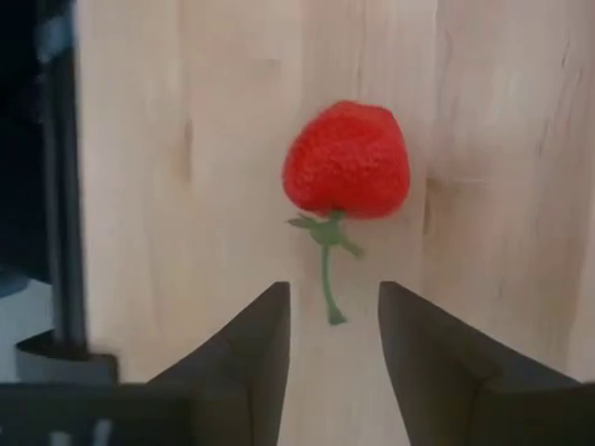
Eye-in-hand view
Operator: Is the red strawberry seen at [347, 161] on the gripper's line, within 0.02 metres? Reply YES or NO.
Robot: NO.
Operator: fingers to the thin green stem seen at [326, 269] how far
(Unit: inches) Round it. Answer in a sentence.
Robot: Right now, the thin green stem seen at [326, 269] is 2 inches from the gripper tips.
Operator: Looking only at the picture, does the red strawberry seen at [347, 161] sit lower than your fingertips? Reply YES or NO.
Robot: NO.
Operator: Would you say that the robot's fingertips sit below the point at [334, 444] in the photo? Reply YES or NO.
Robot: NO.
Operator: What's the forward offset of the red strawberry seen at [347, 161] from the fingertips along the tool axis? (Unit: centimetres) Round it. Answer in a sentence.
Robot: Ignoring sideways offset, the red strawberry seen at [347, 161] is ahead of the fingertips along the tool axis by 2 centimetres.
